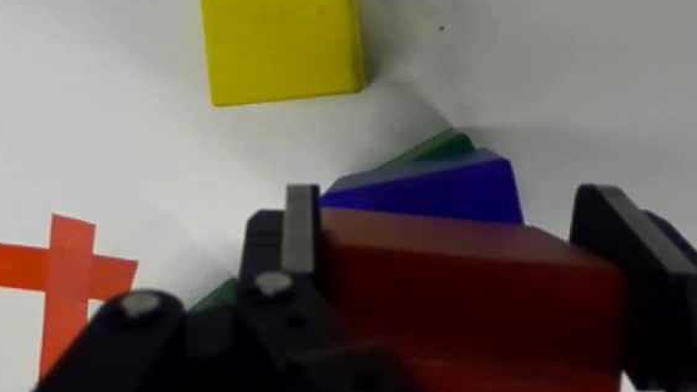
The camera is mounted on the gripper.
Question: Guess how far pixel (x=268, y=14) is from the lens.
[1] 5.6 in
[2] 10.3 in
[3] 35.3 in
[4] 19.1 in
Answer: [2] 10.3 in

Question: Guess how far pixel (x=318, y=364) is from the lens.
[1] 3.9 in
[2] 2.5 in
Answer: [1] 3.9 in

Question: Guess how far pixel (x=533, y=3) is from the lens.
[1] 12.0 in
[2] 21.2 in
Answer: [1] 12.0 in

